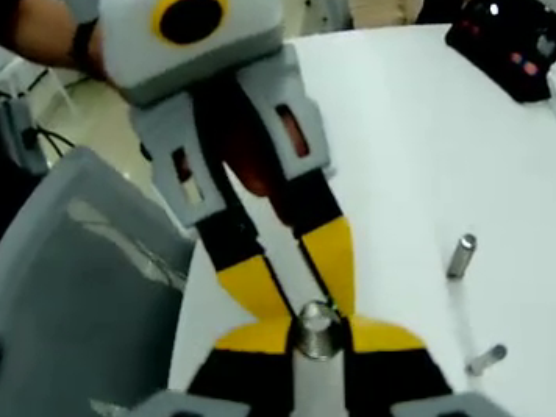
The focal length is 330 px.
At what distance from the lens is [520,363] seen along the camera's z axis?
0.604 feet

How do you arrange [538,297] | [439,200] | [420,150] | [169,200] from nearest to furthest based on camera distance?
[169,200], [538,297], [439,200], [420,150]

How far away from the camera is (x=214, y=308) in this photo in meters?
0.290

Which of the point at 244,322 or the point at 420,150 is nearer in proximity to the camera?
the point at 244,322

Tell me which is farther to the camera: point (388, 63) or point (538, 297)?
point (388, 63)

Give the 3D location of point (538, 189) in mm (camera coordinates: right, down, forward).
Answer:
(273, -11, 267)

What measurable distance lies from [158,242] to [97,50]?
0.201 m

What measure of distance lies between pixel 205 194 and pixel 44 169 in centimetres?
26.7

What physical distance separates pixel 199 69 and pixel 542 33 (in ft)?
1.541

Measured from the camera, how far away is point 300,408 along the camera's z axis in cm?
21.9

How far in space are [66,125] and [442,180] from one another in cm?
329.1

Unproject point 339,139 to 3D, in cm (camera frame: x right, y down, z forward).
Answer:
(7.5, -8.3, 38.7)

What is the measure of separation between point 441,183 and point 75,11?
0.336 meters

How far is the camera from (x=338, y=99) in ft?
1.446

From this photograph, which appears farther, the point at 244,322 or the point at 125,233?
the point at 125,233

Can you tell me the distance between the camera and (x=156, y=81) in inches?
4.69

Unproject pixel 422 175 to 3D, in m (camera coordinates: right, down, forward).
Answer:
(0.152, -0.032, 0.322)

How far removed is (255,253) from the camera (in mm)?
128

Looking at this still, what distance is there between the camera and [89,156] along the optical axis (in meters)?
0.270

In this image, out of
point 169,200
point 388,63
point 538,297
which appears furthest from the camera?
point 388,63

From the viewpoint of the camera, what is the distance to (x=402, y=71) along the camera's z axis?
17.72 inches

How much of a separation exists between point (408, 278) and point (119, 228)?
0.888 feet

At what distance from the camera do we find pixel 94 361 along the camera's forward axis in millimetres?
254
